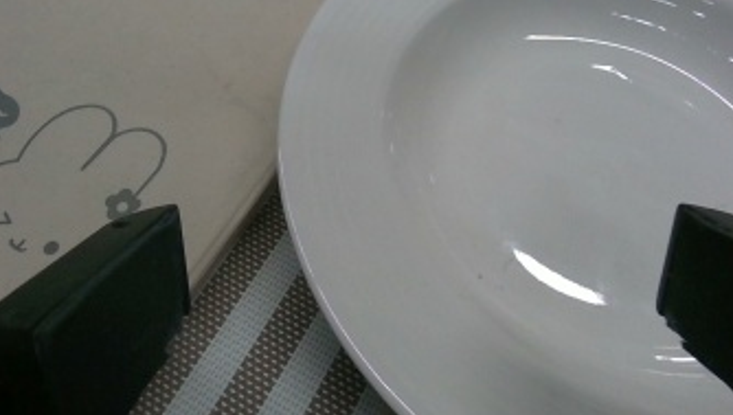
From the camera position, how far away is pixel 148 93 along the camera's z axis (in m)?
0.177

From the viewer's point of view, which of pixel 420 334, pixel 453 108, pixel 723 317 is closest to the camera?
pixel 723 317

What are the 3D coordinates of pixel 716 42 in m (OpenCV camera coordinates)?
(0.129, -0.061, 0.170)

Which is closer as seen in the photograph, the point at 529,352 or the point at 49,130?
the point at 529,352

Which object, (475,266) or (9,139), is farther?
(9,139)

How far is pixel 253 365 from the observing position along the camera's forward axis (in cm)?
13.7

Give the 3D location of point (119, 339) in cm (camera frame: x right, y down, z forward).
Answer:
(-3.5, 1.9, 6.9)

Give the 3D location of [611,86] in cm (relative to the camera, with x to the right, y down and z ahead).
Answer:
(9.0, -4.5, 17.2)

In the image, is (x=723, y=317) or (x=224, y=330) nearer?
(x=723, y=317)

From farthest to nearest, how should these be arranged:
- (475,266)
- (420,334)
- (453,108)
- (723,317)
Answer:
(453,108), (475,266), (420,334), (723,317)

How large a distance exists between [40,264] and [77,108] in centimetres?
5.9

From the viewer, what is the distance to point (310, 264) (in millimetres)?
115

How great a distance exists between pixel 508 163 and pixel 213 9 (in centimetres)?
13.4

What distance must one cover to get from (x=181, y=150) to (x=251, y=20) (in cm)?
6.5

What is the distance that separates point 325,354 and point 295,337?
0.010m

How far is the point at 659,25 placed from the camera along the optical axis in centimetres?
17.5

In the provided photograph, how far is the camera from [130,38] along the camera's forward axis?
18.8cm

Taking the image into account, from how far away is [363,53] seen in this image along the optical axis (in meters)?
0.148

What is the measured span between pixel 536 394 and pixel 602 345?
0.037m

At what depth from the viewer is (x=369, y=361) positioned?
0.346 feet

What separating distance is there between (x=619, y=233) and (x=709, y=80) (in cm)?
7.6

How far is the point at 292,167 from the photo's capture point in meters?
0.127

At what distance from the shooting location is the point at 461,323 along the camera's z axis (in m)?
0.117
